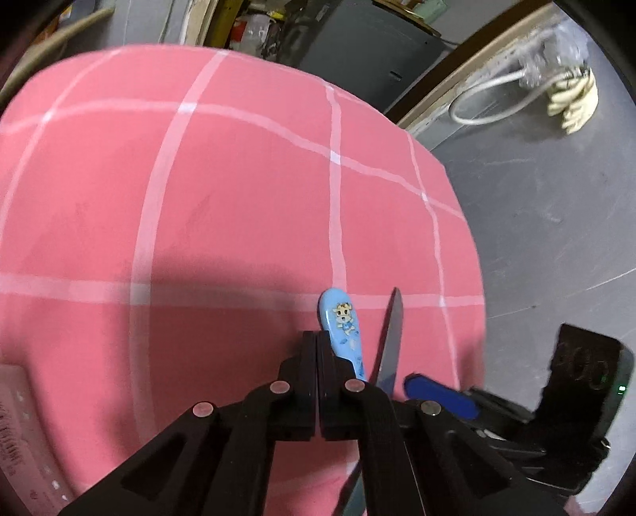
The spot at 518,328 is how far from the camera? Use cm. 43.7 centimetres.
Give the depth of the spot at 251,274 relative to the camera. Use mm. 110 millimetres.
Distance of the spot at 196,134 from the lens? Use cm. 10.0 centimetres.
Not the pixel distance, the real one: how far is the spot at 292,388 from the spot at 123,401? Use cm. 7.4 centimetres.
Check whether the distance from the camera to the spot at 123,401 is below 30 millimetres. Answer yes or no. No.
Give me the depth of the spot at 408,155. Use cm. 21.6 centimetres.
